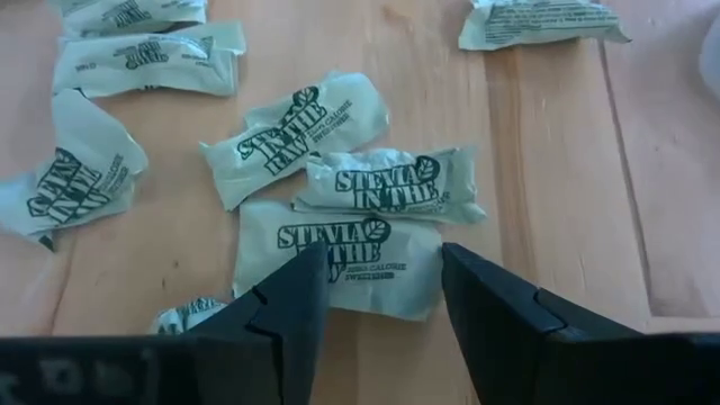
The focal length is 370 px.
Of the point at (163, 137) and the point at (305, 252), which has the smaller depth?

The point at (305, 252)

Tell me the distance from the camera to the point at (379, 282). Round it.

10 cm

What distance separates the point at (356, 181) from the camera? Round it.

11 cm

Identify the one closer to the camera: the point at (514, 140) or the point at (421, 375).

The point at (421, 375)

